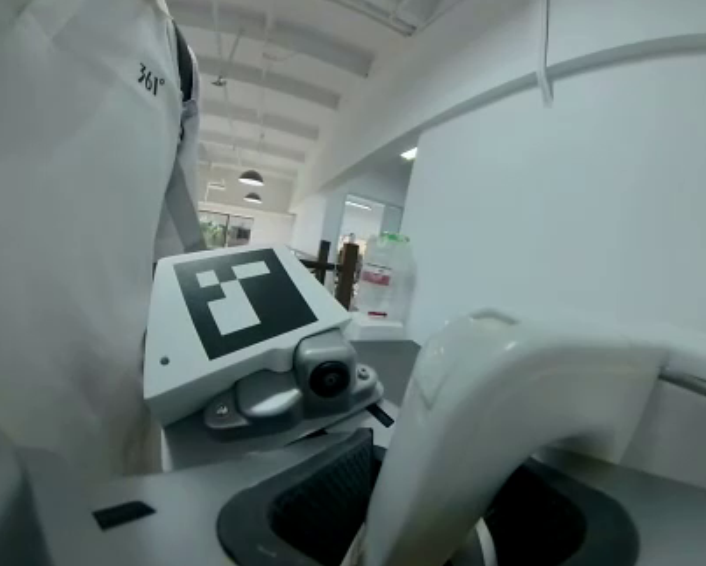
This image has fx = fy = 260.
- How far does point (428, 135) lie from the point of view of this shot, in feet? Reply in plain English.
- Approximately 5.2ft.
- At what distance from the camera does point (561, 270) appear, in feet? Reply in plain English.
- Point (561, 270) sits about 2.3ft away.
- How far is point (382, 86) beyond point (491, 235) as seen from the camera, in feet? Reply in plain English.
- Around 4.8ft deeper.
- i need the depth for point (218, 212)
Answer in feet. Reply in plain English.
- 20.2ft, roughly.
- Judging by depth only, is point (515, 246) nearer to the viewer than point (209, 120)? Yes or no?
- yes
